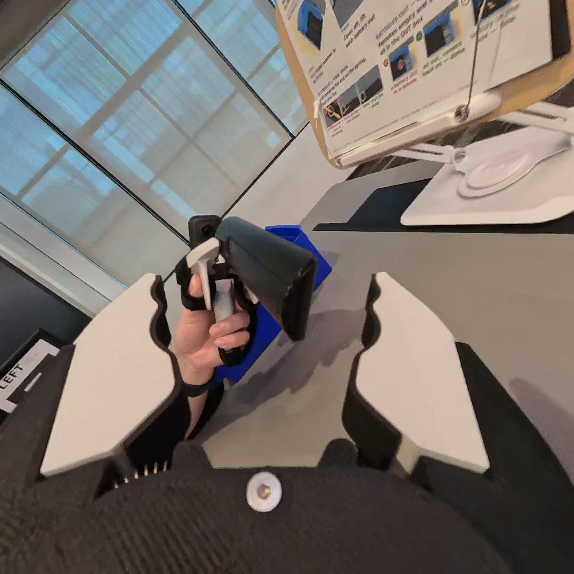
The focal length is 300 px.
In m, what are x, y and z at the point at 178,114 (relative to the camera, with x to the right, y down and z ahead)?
(-1.040, -1.629, 2.722)

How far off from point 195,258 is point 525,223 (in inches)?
12.56

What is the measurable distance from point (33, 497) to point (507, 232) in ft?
1.28

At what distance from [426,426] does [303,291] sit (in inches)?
3.08

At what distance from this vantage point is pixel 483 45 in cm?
21.7

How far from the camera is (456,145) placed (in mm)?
2144

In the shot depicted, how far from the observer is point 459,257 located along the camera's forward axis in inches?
13.45

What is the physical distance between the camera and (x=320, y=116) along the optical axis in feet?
1.41

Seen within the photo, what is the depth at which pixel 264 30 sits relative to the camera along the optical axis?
2.85m

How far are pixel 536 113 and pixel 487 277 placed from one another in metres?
0.16

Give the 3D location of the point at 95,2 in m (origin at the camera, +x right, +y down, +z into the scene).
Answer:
(-1.612, -2.380, 2.359)

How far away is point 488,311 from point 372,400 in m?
0.26

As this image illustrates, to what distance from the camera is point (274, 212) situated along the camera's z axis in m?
3.10

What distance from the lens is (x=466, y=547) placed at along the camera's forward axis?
0.151 ft

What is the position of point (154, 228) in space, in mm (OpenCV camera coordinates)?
(-1300, -573, 2806)

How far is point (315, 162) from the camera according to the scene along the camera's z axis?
3.16m

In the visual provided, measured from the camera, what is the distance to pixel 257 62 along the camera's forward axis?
2.88 meters
